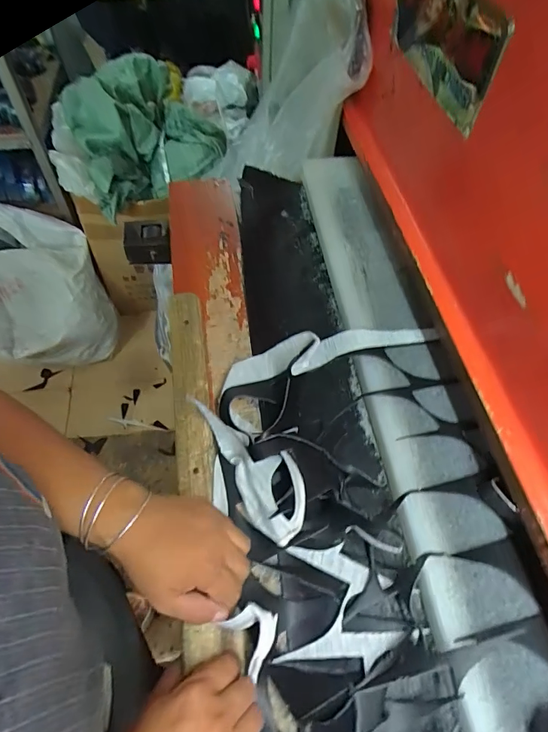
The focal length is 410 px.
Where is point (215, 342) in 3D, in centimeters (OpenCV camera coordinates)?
(-8.0, -3.2, 56.0)

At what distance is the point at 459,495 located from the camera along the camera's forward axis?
1.461ft

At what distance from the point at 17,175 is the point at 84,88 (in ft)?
1.460

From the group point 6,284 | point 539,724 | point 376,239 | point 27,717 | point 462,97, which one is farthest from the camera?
point 6,284

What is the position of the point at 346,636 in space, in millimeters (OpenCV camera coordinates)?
(69, 257, 393)

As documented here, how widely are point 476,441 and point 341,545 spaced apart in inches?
7.68

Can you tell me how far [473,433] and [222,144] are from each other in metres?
1.136

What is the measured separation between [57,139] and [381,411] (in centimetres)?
120.5

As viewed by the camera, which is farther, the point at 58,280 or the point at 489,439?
the point at 58,280

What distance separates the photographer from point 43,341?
1417 mm

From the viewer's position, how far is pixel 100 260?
1.452 m

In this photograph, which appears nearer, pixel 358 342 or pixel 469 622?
pixel 469 622

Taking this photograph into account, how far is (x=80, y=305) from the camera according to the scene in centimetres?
141.8

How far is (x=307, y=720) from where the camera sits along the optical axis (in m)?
0.334

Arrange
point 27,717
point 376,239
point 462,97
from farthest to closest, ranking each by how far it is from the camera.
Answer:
1. point 376,239
2. point 462,97
3. point 27,717

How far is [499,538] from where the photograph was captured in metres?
0.429

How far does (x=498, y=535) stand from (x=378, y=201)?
1.648 ft

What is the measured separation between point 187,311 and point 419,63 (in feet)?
1.527

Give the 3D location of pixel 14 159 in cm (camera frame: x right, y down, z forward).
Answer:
(-82.8, -66.0, 132.1)

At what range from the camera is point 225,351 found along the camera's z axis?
554mm

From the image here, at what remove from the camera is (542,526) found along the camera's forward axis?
373 millimetres

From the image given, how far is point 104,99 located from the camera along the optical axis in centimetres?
108.6

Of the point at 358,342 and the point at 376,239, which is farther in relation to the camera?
the point at 376,239
